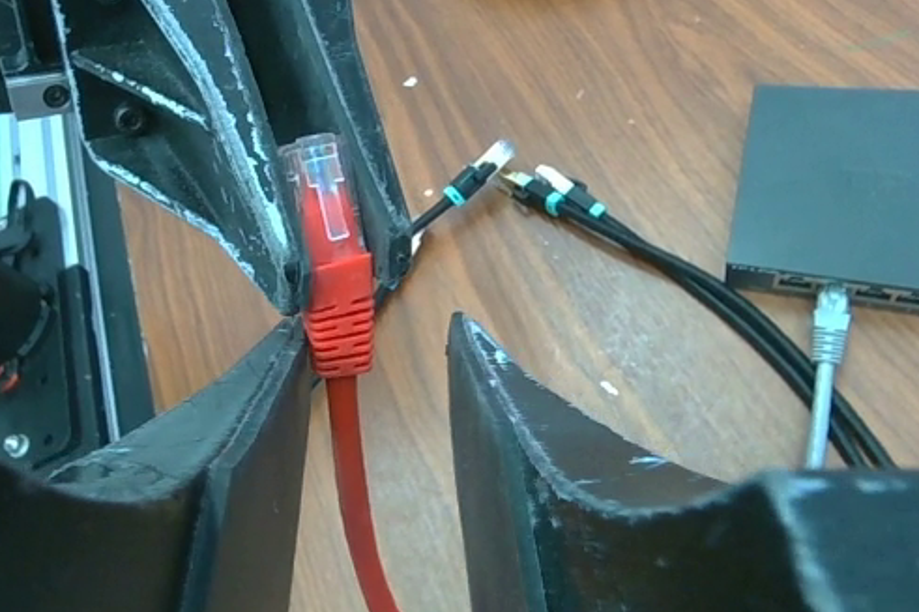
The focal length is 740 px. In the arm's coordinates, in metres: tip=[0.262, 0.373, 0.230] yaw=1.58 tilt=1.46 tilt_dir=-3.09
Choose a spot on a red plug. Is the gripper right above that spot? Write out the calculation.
Red plug: pixel (328, 233)
Where the gripper would land: (376, 332)
Gap right in the image: about 0.003 m
Gap up in the image: about 0.003 m
Image right, in the arm's axes = (cos(yaw), sin(yaw)) = (cos(1.58), sin(1.58)) = (-0.009, 1.000)
Image up, in the arm's axes = (-sin(yaw), cos(yaw)) = (-1.000, -0.009)
Move = gap right * image right + gap up * image up = 0.003 * (-0.009, 1.000) + 0.003 * (-1.000, -0.009) = (-0.003, 0.003) m
Goal = tip + move = (0.262, 0.373) + (-0.003, 0.003) = (0.259, 0.376) m
Distance to move = sqrt((-0.003)^2 + 0.003^2) = 0.004 m
Lined up (within 0.02 m)? 0.004 < 0.02, so yes
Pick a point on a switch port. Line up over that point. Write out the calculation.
Switch port: pixel (912, 298)
Where the gripper would land: (376, 332)
Gap right in the image: about 0.164 m
Gap up in the image: about 0.079 m
Image right, in the arm's axes = (cos(yaw), sin(yaw)) = (cos(1.58), sin(1.58)) = (-0.009, 1.000)
Image up, in the arm's axes = (-sin(yaw), cos(yaw)) = (-1.000, -0.009)
Move = gap right * image right + gap up * image up = 0.164 * (-0.009, 1.000) + 0.079 * (-1.000, -0.009) = (-0.080, 0.163) m
Goal = tip + move = (0.262, 0.373) + (-0.080, 0.163) = (0.182, 0.536) m
Distance to move = sqrt((-0.080)^2 + 0.163^2) = 0.182 m
Already lined up (within 0.02 m)? 0.182 >= 0.02, so no
